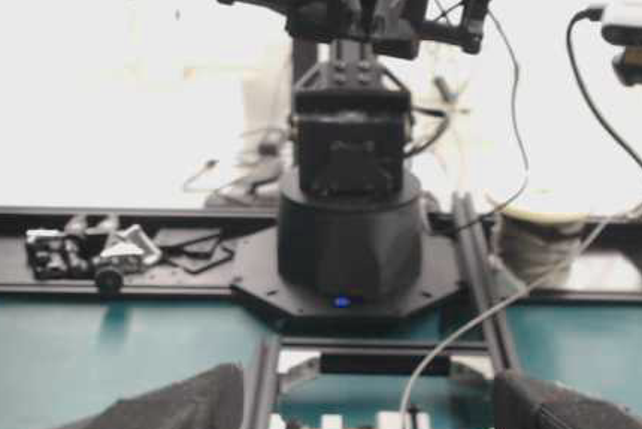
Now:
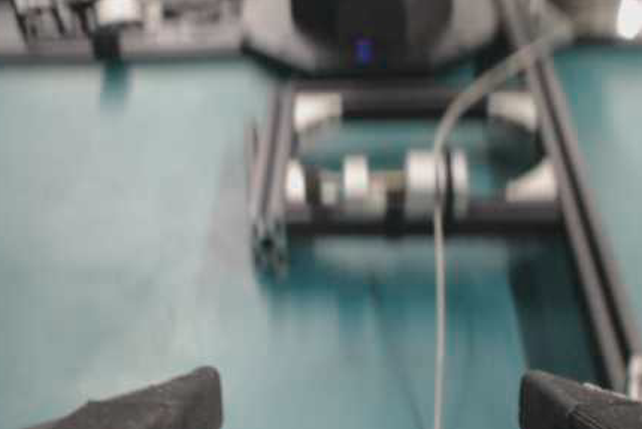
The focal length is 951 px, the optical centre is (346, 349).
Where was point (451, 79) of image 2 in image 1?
[419, 335]
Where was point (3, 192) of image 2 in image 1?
[7, 421]
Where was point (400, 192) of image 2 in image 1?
out of view
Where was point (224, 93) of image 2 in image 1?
[214, 333]
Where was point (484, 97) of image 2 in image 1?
[447, 350]
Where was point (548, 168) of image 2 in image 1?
hidden
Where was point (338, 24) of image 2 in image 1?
[319, 276]
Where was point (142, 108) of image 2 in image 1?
[138, 344]
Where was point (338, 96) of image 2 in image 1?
[317, 345]
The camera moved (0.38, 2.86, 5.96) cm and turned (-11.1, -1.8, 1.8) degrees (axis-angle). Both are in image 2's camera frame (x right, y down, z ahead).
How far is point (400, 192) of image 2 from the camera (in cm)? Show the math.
In image 1: out of view, so can't triangulate
Depth by eye ~ 50.7 cm
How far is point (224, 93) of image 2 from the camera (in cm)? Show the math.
In image 1: (214, 333)
Lens distortion: small
Corrected for the turn = (214, 333) rotated by (11.1, 1.8, -1.8) degrees = (238, 150)
Parallax in y = 150 - 93 = 57 px
Pixels from centre = 150 - 349 = -199 px
Depth = (focal length * move down - pixels from centre * move ahead) / parallax = (951 * 2.86 - (-199) * 5.96) / 57 = (2719.86 - (-1186.04)) / 57 = 3905.9 / 57 = 68.5 cm
